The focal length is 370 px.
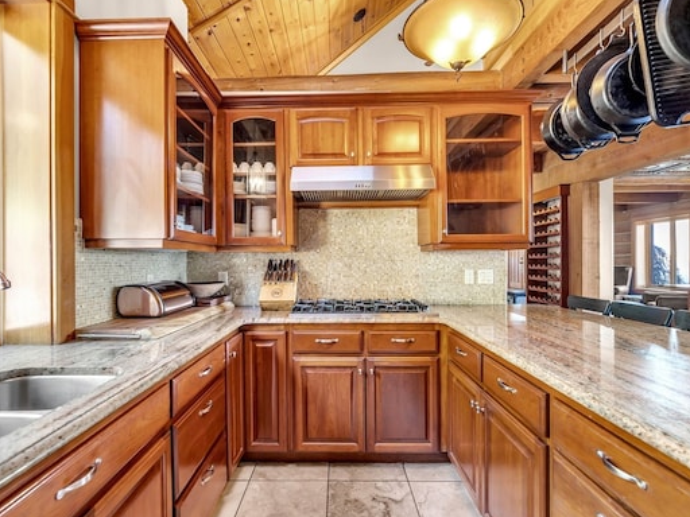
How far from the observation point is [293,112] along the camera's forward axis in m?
2.50

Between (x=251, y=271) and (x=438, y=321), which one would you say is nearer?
(x=438, y=321)

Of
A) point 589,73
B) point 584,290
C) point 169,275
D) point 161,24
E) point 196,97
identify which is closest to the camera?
point 589,73

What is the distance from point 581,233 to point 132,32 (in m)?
5.00

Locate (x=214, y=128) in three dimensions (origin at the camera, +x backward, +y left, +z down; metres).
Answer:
(-2.44, 0.86, -0.86)

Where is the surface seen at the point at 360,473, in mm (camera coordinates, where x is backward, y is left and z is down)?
(-2144, -88, 1274)

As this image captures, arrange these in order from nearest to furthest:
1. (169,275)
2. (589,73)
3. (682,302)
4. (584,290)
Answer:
(589,73) < (169,275) < (584,290) < (682,302)

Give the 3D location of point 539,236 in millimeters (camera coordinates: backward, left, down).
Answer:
(-5768, -2965, -330)

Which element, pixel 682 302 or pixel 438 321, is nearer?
pixel 438 321

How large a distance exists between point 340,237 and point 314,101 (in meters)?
0.96

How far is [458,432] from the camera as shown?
6.43 ft

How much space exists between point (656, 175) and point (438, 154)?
5.32m

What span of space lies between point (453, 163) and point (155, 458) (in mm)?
2353

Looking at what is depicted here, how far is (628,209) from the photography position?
8700mm

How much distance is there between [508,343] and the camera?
1.47 metres

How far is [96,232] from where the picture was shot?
173 cm

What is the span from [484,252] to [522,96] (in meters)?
1.07

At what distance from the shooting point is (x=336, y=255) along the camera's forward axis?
281cm

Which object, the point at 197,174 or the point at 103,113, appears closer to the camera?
the point at 103,113

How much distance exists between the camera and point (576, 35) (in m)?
2.11

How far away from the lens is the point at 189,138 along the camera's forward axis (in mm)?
2110

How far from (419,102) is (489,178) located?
27.9 inches

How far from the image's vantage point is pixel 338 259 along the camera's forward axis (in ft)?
9.23
